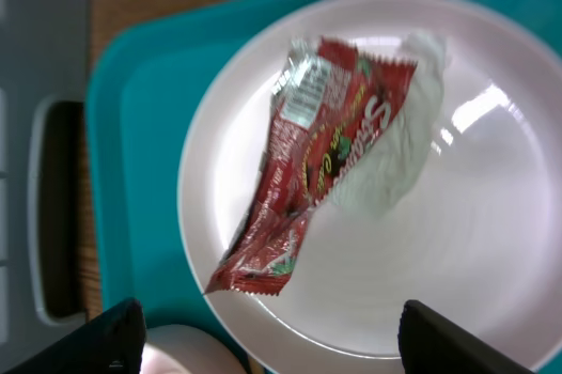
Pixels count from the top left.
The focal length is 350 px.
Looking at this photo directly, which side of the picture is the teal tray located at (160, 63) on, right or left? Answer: Left.
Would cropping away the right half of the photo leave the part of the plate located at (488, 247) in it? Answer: No.
